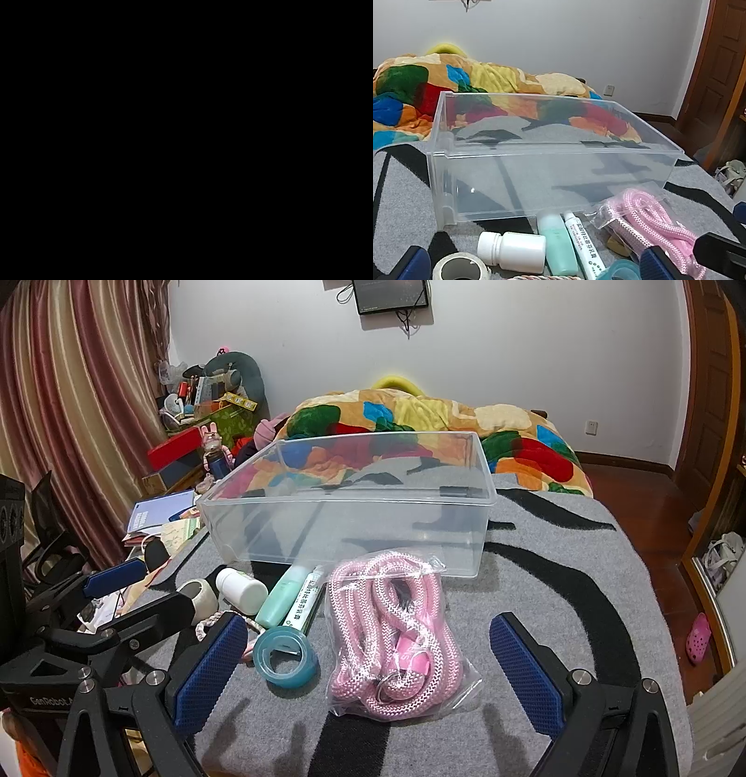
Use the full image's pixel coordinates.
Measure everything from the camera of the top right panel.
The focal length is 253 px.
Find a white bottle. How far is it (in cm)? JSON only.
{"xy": [512, 247], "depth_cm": 17.4}
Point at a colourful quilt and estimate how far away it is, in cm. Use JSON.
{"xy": [400, 100], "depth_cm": 60.7}
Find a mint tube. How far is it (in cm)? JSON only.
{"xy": [556, 245], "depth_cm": 19.8}
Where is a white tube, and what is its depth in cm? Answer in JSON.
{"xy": [583, 251], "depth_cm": 19.7}
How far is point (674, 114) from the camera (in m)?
2.325
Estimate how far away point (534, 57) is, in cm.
168.1
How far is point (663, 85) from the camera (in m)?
2.122
